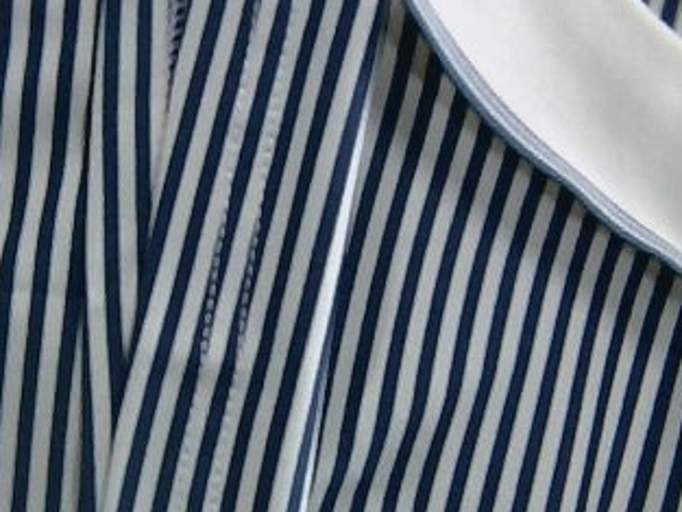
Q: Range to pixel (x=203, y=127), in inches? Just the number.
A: 7.3
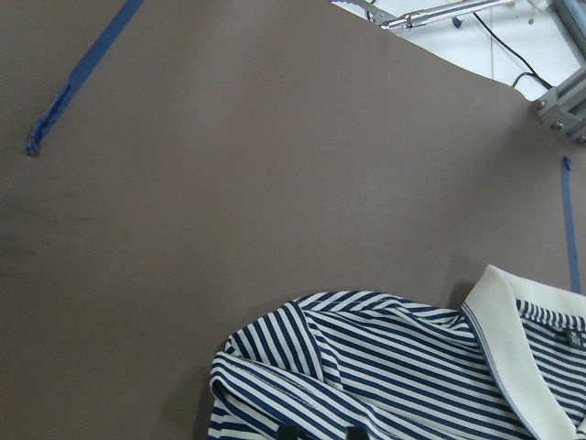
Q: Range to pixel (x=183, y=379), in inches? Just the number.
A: 8.3
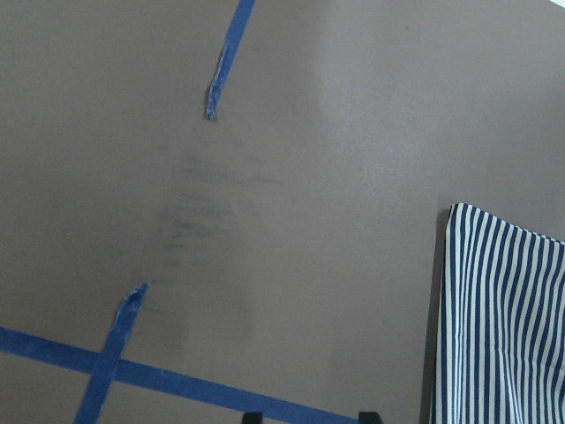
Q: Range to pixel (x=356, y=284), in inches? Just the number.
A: 9.7
